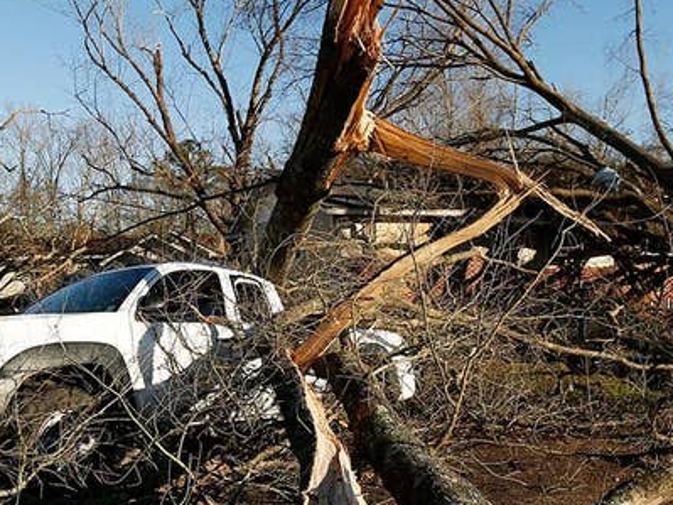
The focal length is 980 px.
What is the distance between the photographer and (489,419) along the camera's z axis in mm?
6263

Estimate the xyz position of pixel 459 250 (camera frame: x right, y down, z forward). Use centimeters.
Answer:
(111, -1, 881)

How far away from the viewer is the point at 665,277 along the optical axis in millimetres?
10823

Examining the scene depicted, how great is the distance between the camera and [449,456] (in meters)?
5.70

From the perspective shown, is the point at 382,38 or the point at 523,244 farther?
the point at 523,244

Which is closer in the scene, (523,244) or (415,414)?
(415,414)

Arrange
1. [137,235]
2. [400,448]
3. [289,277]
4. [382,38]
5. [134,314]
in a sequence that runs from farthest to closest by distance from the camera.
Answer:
[137,235]
[289,277]
[134,314]
[382,38]
[400,448]

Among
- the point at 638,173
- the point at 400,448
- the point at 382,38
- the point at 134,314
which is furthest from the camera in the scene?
the point at 638,173

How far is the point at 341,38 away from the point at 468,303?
2.28 m

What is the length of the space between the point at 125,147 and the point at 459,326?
15602 mm

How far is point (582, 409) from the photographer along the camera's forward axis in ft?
23.1

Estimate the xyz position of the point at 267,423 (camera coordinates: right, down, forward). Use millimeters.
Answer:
(-406, 1003, 5753)

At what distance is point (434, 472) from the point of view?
434 cm

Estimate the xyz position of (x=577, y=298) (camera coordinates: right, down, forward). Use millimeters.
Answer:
(2470, 467, 9996)

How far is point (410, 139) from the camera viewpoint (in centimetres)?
696

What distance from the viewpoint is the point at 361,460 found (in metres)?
5.68

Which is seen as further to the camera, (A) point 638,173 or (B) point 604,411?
(A) point 638,173

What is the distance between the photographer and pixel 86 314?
22.3 ft

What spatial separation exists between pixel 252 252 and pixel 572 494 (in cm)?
331

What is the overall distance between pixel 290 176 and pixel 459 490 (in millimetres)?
3314

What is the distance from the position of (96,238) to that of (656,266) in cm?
696

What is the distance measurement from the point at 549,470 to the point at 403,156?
284cm

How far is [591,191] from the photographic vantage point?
10.2 m
